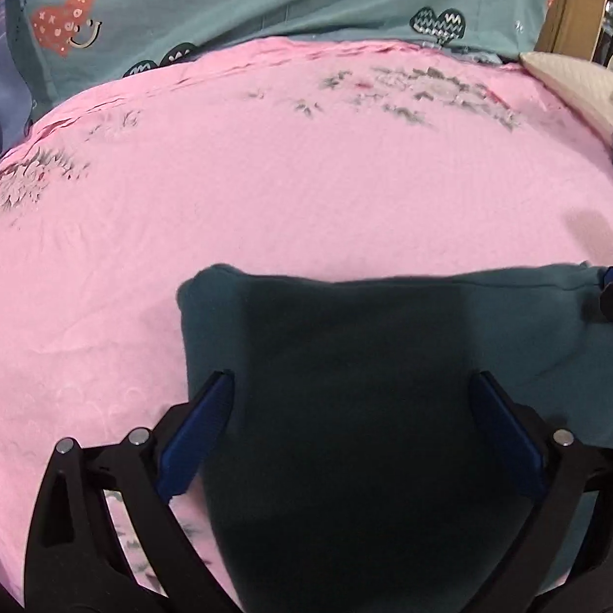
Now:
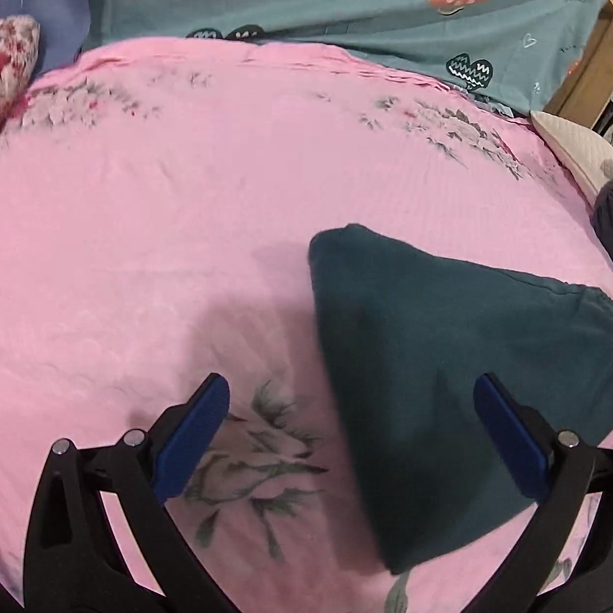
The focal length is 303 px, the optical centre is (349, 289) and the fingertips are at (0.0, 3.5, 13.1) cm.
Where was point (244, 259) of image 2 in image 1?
[133, 326]
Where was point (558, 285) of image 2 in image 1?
[568, 275]
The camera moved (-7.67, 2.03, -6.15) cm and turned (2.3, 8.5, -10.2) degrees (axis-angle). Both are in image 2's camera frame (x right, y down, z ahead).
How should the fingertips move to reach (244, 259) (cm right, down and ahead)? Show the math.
In image 1: (133, 326)
Lens distortion: too large to triangulate
Depth by eye ≈ 17.9 cm
Right of the camera ≈ -6.5 cm
Down from the camera ≈ -1.8 cm
From the fingertips = (right, down, depth) - fingertips = (-6.5, -1.8, 17.9) - (0.0, 3.5, 13.1) = (-6.5, -5.3, 4.8) cm
Would closing now pinch that exact spot? no
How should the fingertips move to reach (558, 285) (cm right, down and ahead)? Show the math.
In image 1: (568, 275)
Lens distortion: too large to triangulate
Depth by eye ≈ 20.7 cm
Right of the camera ≈ 17.2 cm
Down from the camera ≈ -0.3 cm
From the fingertips = (right, down, depth) - fingertips = (17.2, -0.3, 20.7) - (0.0, 3.5, 13.1) = (17.2, -3.8, 7.6) cm
Would closing now pinch that exact spot? no
